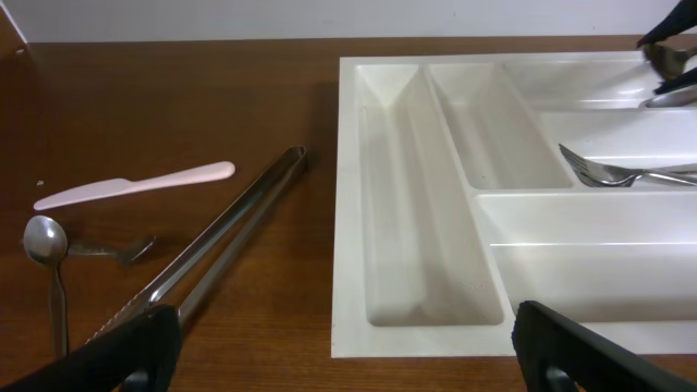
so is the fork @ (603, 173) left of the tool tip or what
no
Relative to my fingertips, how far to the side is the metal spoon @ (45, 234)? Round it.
0.23 meters left
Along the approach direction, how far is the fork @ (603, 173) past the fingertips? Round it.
approximately 0.23 meters
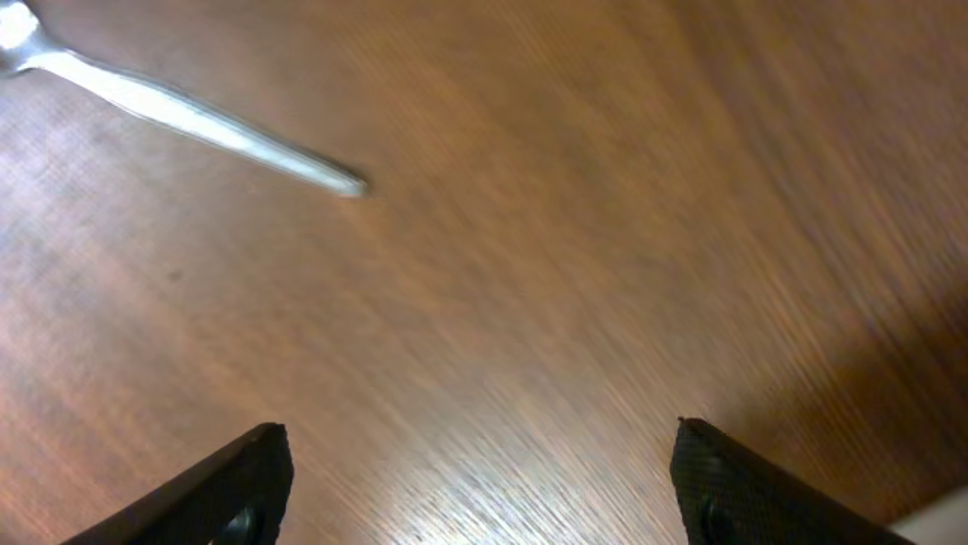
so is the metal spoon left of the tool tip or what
yes
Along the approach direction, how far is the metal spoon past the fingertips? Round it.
approximately 0.08 meters
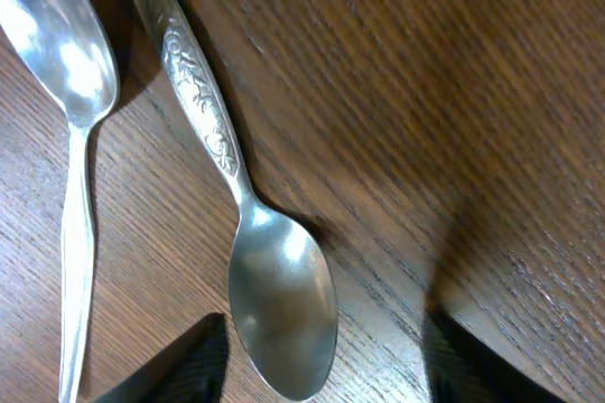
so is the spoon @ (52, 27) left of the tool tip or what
yes
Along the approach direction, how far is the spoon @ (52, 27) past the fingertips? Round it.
approximately 0.02 meters
